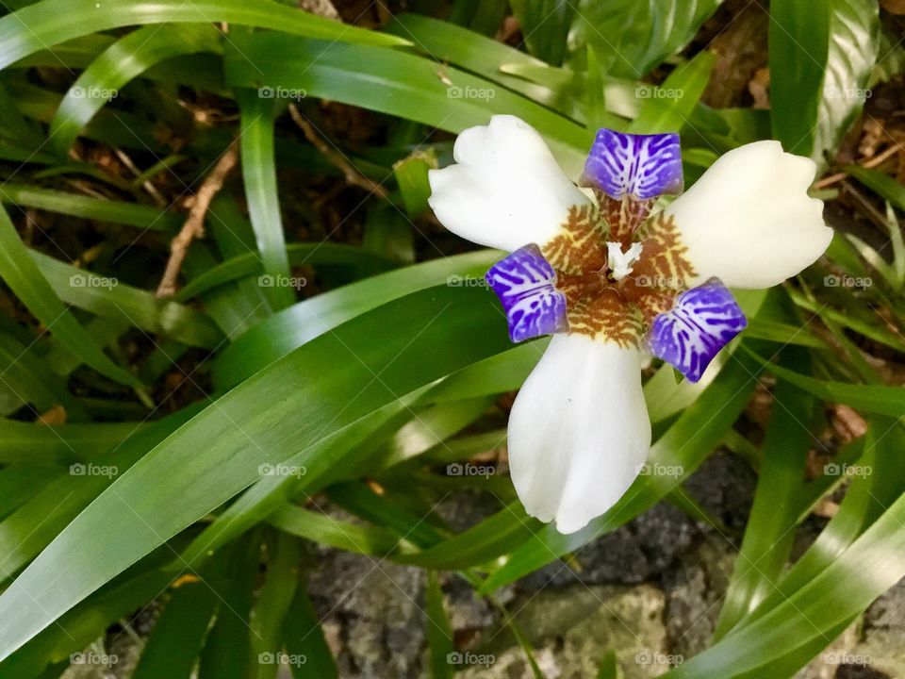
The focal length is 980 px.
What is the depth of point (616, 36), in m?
0.290
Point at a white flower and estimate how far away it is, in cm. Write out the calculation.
Pixel: (617, 283)
Endpoints: (518, 492), (676, 136)
Apparent size = sqrt((676 - 518)**2 + (492 - 136)**2) = 389 px
True size ~ 8.4 cm
Depth = focal length * true size / apparent size = 980 * 8.4 / 389 = 21.2 cm
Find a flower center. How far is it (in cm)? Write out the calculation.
Pixel: (617, 268)
Endpoints: (609, 339), (626, 198)
Apparent size = sqrt((626 - 609)**2 + (339 - 198)**2) = 142 px
True size ~ 3.2 cm
Depth = focal length * true size / apparent size = 980 * 3.2 / 142 = 22.1 cm
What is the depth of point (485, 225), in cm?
21.6
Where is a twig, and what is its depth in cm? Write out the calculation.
Pixel: (195, 219)
Endpoints: (157, 296), (235, 141)
Apparent size = sqrt((235 - 157)**2 + (296 - 141)**2) = 174 px
True size ~ 5.6 cm
Depth = focal length * true size / apparent size = 980 * 5.6 / 174 = 31.5 cm
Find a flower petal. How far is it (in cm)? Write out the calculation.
Pixel: (579, 431)
Endpoints: (558, 529), (598, 340)
Apparent size = sqrt((598 - 558)**2 + (529 - 340)**2) = 193 px
True size ~ 4.1 cm
Depth = focal length * true size / apparent size = 980 * 4.1 / 193 = 20.8 cm
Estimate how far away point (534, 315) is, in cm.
20.6
